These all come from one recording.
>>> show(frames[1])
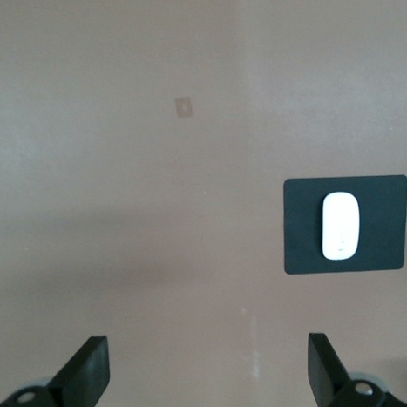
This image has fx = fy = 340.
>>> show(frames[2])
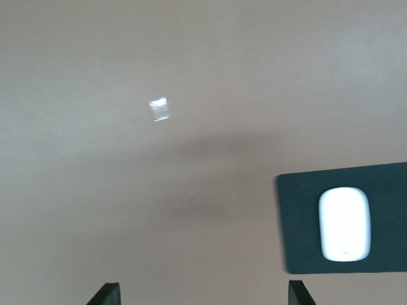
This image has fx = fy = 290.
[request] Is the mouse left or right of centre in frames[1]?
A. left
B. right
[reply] B.
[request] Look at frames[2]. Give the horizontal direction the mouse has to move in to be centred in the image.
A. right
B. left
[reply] B.
